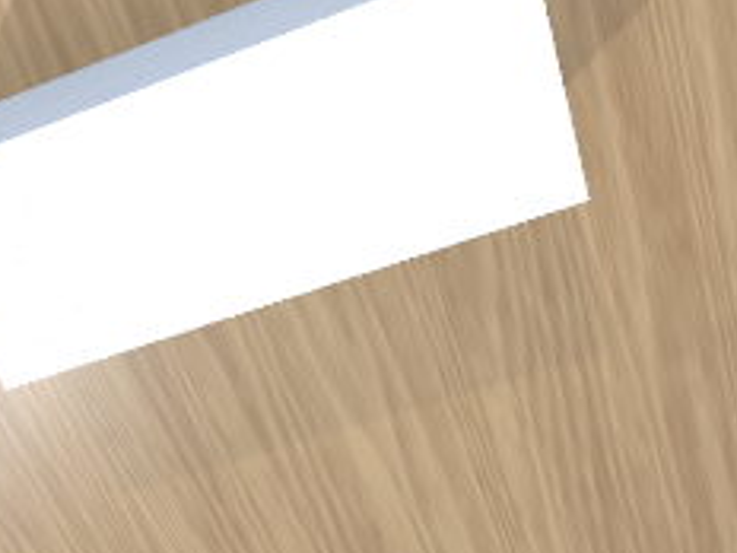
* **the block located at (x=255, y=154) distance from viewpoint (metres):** 0.190
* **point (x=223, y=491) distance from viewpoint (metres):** 0.285
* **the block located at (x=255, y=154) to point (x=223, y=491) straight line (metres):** 0.131
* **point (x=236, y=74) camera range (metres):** 0.183
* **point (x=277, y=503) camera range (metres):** 0.288
